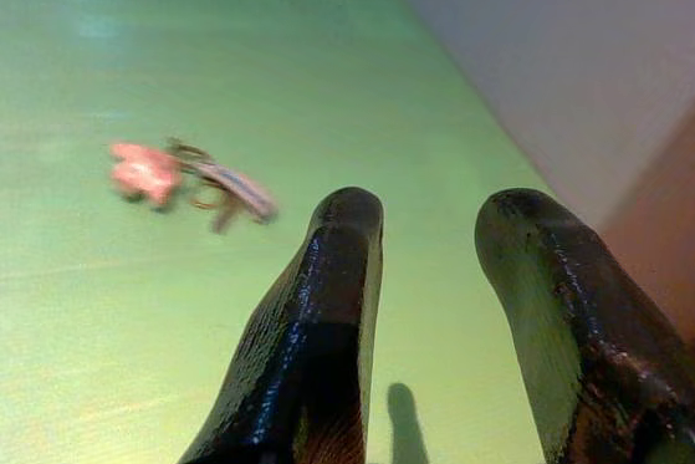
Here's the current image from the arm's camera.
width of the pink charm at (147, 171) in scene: 3.8cm
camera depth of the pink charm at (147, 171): 30.2cm
